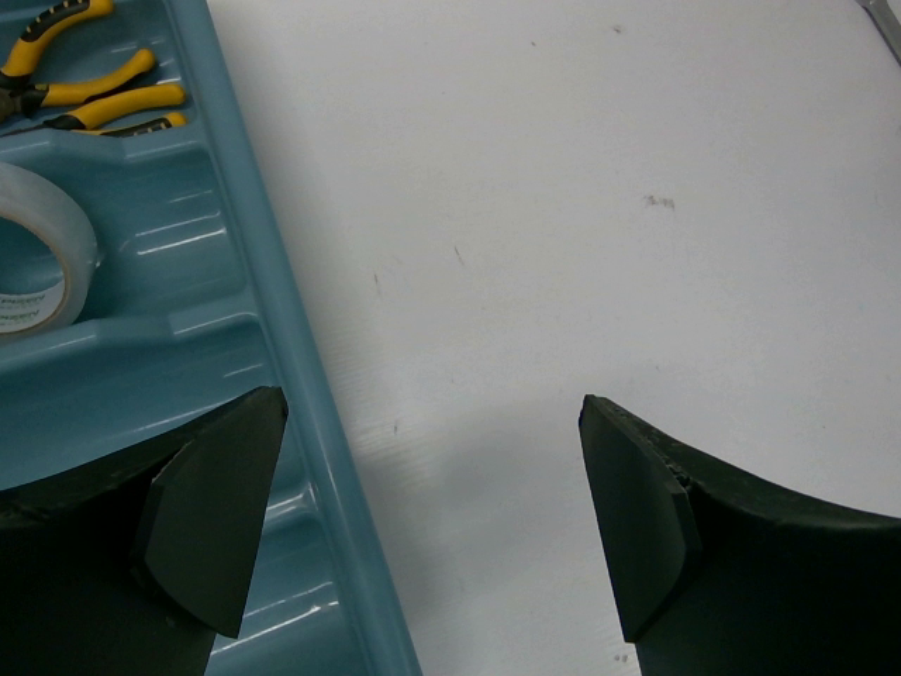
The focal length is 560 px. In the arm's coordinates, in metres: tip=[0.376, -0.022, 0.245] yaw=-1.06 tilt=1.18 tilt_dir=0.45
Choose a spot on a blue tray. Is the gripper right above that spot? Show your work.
Blue tray: at (268, 324)
Spot straight below the gripper: (395, 466)
Error right in the picture ≈ -0.074 m
Error up in the picture ≈ 0.068 m
Picture right, in the arm's axes = (cos(yaw), sin(yaw)) = (cos(-1.06), sin(-1.06)) = (0.489, -0.872)
Picture up, in the arm's axes = (-sin(yaw), cos(yaw)) = (0.872, 0.489)
Move = error right × picture right + error up × picture up = -0.074 × (0.489, -0.872) + 0.068 × (0.872, 0.489) = (0.023, 0.098) m
Goal = tip + move = (0.376, -0.022) + (0.023, 0.098) = (0.399, 0.076) m
Length of the move = √(0.023² + 0.098²) = 0.101 m
Lined up (within 0.02 m)? 0.101 ≥ 0.02, so no
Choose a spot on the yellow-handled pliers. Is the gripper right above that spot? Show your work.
Yellow-handled pliers: at (99, 85)
Spot straight below the gripper: (395, 466)
Error right in the picture ≈ -0.215 m
Error up in the picture ≈ 0.254 m
Picture right, in the arm's axes = (cos(yaw), sin(yaw)) = (cos(-1.06), sin(-1.06)) = (0.489, -0.872)
Picture up, in the arm's axes = (-sin(yaw), cos(yaw)) = (0.872, 0.489)
Move = error right × picture right + error up × picture up = -0.215 × (0.489, -0.872) + 0.254 × (0.872, 0.489) = (0.116, 0.312) m
Goal = tip + move = (0.376, -0.022) + (0.116, 0.312) = (0.492, 0.290) m
Length of the move = √(0.116² + 0.312²) = 0.333 m
Lined up (within 0.02 m)? 0.333 ≥ 0.02, so no
